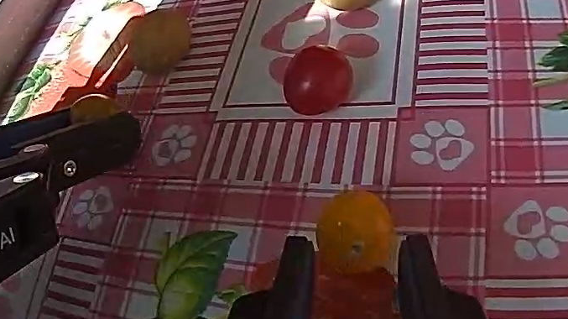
To slide the brown longan until it touches the orange tomato @ column 356, row 228, which way, left or right, must the brown longan be pushed as seen in the image?
right
If this image were shown on a transparent display and viewed from its front, is the brown longan to the left or right of the red tomato @ column 318, row 80?
left
Consider two claims. First: the orange tomato @ column 356, row 228 is farther from the lens than the brown longan. Second: the brown longan is farther from the lens than the orange tomato @ column 356, row 228. Which one is correct, the first claim or the second claim?
the second claim
